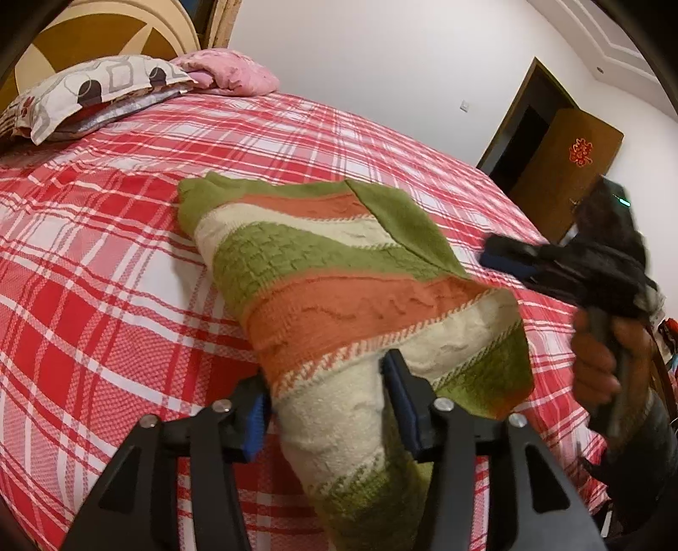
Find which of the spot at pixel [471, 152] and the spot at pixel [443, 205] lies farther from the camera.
spot at pixel [471, 152]
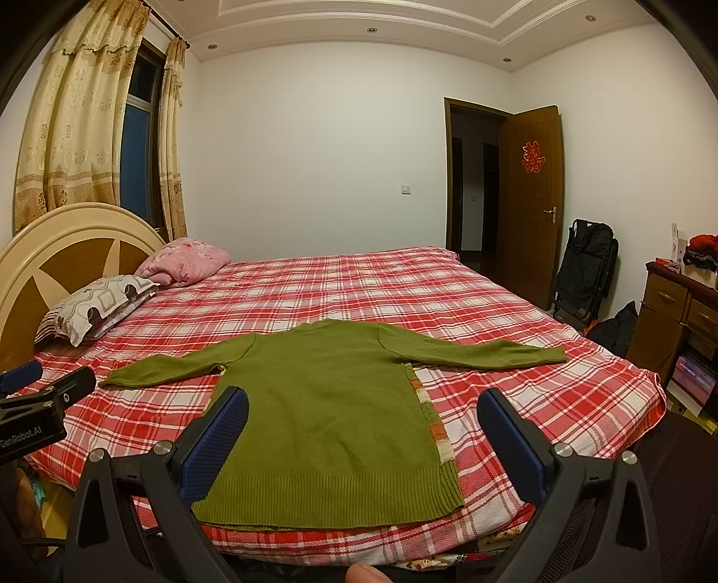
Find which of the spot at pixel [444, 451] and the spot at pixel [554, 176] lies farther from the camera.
spot at pixel [554, 176]
